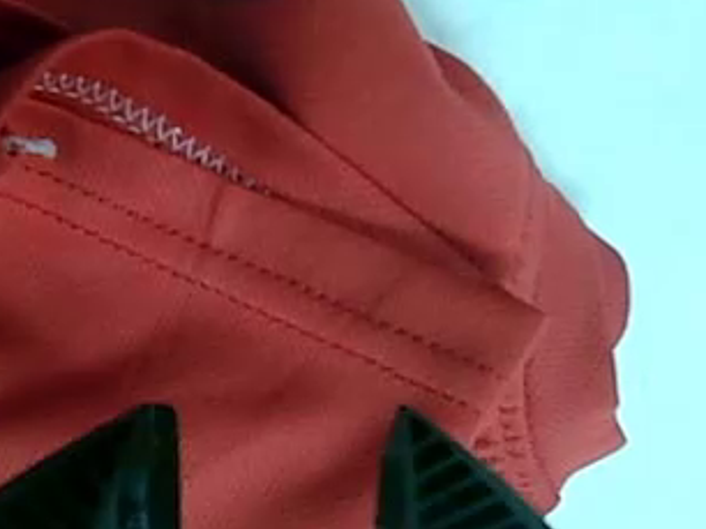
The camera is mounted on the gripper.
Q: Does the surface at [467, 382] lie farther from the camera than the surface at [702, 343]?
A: No
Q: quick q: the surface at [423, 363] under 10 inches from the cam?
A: Yes
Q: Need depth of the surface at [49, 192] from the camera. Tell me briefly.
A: The camera depth at the surface at [49, 192] is 6.3 inches.
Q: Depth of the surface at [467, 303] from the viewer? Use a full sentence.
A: Relative to the camera, the surface at [467, 303] sits at a depth of 7.0 inches.
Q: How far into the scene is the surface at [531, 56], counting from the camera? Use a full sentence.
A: The distance from the camera to the surface at [531, 56] is 7.7 inches.
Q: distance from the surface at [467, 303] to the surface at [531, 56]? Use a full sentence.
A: As the crow flies, the surface at [467, 303] to the surface at [531, 56] is 1.9 inches.
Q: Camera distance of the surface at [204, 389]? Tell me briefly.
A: The surface at [204, 389] is at a depth of 6.8 inches.
